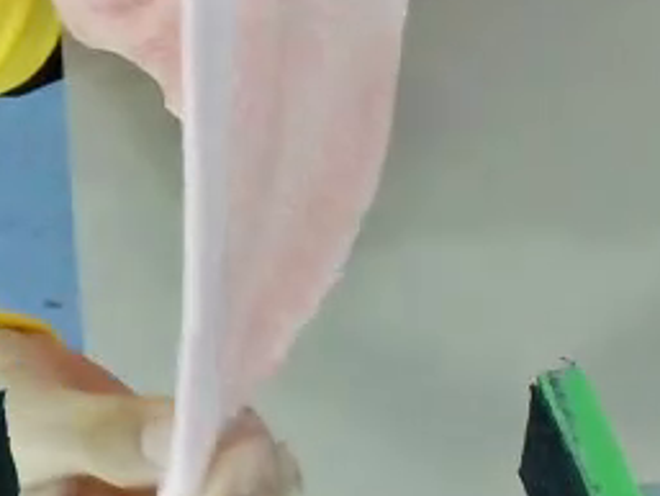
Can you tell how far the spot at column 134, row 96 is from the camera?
Its depth is about 25.9 in.

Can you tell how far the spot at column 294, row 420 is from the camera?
Its depth is about 27.2 in.

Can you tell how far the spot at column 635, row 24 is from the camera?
Its depth is about 21.0 in.

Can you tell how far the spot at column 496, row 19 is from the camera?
Its depth is about 22.1 in.

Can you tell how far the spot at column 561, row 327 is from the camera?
Its depth is about 23.8 in.

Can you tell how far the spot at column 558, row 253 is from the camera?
Its depth is about 23.2 in.

